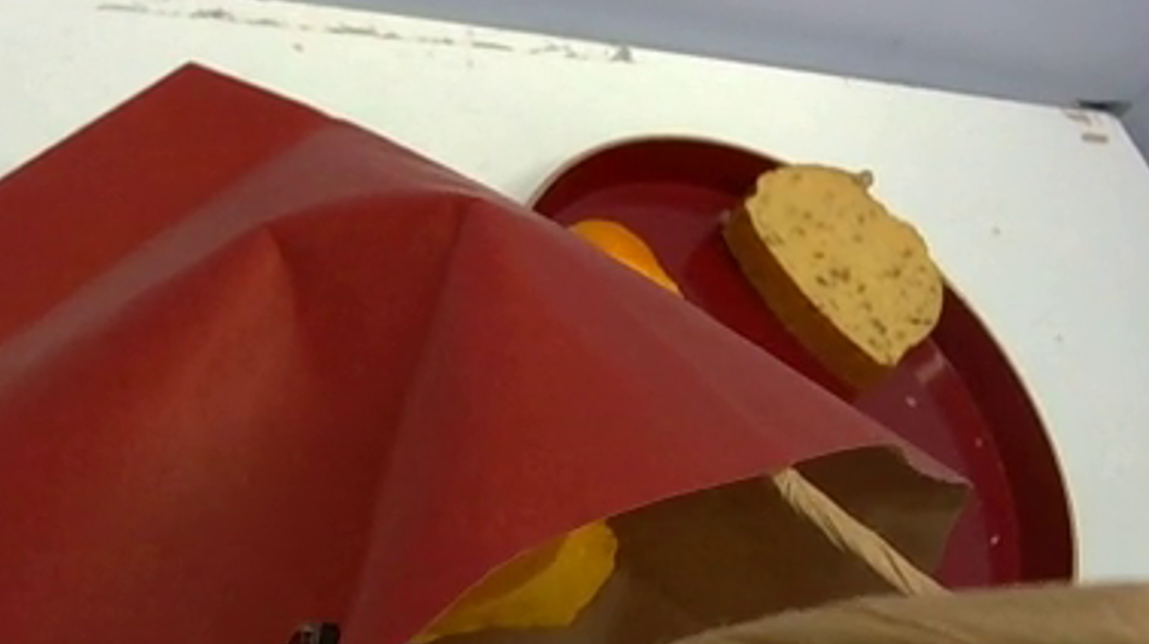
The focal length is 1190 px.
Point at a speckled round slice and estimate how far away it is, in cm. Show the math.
Position in the image: (837, 265)
Edge pixels: (758, 177), (913, 348)
Size in pixels = √((913 − 758)² + (348 − 177)²) = 231 px
Actual size ≈ 11.1 cm
Distance from the camera = focal length × actual size ÷ size in pixels = 1190 × 11.1 ÷ 231 = 57.2 cm
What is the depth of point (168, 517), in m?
0.22
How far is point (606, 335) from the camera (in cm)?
16.4
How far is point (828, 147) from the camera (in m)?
0.68
